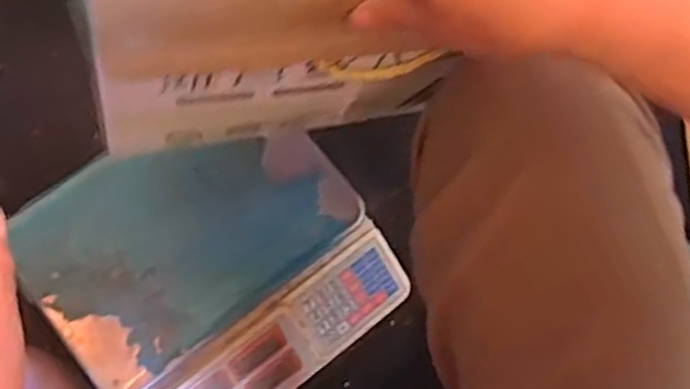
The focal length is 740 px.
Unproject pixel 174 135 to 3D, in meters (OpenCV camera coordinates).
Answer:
(-0.126, -0.042, 0.542)

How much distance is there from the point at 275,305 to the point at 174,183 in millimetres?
166

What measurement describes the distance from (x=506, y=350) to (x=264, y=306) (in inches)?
13.82

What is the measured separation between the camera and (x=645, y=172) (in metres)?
0.415

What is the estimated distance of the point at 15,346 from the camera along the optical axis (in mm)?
295

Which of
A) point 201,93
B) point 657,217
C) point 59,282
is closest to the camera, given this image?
point 657,217

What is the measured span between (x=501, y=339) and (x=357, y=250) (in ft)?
1.141

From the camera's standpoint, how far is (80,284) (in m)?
0.719

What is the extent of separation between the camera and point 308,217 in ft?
2.483

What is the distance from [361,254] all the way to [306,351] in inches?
4.71

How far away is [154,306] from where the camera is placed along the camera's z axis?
0.719 metres

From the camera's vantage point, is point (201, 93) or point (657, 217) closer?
point (657, 217)

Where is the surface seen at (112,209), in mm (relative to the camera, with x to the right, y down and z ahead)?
(-243, 16, 757)

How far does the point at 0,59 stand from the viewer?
87.1 cm

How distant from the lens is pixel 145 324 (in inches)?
28.07

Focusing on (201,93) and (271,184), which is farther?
(271,184)

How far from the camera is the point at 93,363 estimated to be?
69.2cm

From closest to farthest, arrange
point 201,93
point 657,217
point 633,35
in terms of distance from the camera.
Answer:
point 633,35, point 657,217, point 201,93

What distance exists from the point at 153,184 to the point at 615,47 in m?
0.555

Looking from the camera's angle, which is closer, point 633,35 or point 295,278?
point 633,35

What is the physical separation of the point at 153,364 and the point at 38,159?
32.7 centimetres

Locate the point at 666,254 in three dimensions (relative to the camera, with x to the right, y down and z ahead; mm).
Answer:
(175, 34, 418)

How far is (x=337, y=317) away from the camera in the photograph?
791mm
